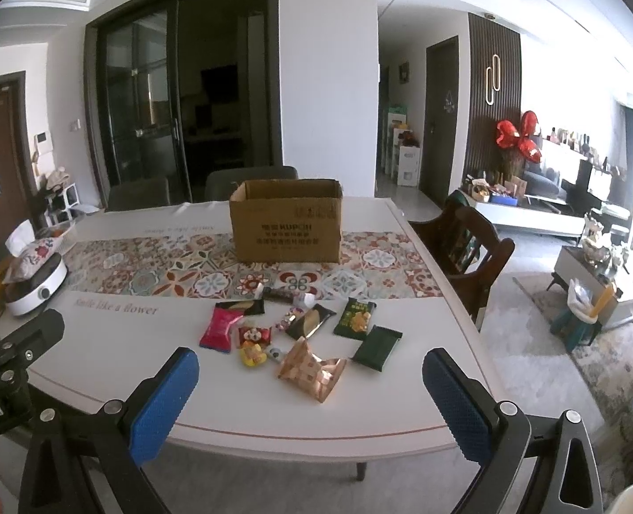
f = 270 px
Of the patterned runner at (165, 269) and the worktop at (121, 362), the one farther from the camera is the patterned runner.
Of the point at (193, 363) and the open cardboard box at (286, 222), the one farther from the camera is the open cardboard box at (286, 222).
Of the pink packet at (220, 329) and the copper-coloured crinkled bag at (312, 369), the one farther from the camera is the pink packet.
